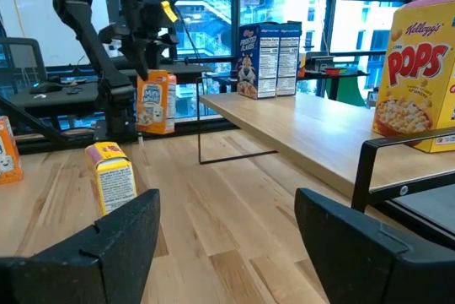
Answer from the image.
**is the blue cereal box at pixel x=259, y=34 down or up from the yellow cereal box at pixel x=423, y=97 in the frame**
up

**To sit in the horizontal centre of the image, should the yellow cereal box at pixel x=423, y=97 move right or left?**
left

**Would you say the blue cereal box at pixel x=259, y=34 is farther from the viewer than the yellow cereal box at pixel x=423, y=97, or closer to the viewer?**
farther

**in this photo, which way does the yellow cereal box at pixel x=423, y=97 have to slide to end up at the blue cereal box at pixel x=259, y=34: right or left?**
left

